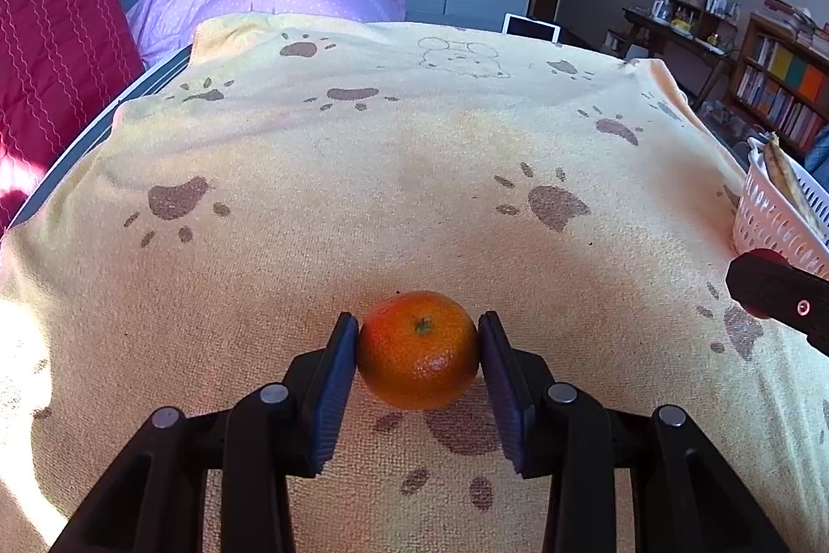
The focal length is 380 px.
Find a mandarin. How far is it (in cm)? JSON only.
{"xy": [416, 345], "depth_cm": 10.4}
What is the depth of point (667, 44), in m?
2.483
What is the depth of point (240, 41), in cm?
36.7
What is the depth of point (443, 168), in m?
0.237
